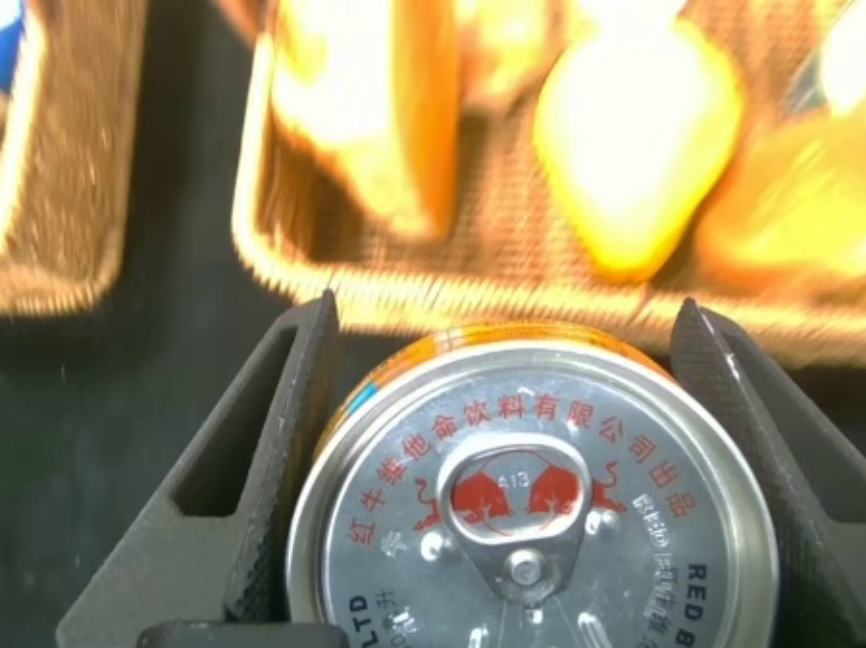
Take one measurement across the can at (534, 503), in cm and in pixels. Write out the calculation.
Physical span ~ 6.1 cm
Edge pixels: (299, 503), (764, 503)
Span in pixels = 764 - 299 = 465 px
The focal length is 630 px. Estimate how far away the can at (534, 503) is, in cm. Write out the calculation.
Distance = focal length * physical span / span in pixels = 630 * 6.1 / 465 = 8.3 cm
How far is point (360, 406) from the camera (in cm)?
8.4
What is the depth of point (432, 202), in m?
0.233
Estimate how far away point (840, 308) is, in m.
0.208
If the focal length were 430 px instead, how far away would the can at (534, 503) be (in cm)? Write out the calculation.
Distance = focal length * physical span / span in pixels = 430 * 6.1 / 465 = 5.6 cm
